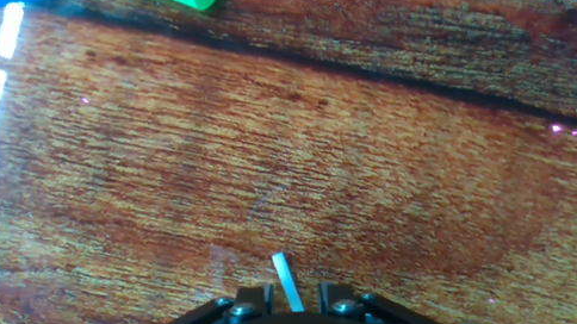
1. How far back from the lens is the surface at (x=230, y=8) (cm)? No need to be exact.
Close to 27 cm.
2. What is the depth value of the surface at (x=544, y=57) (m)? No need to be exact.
Depth: 0.27 m.
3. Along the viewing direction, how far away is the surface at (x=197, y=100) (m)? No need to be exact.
It's roughly 0.27 m from the lens.
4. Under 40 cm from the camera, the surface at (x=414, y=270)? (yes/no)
yes
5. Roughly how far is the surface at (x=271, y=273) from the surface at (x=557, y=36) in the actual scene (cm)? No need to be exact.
My estimate is 19 cm.
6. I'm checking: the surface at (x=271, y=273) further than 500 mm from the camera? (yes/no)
no
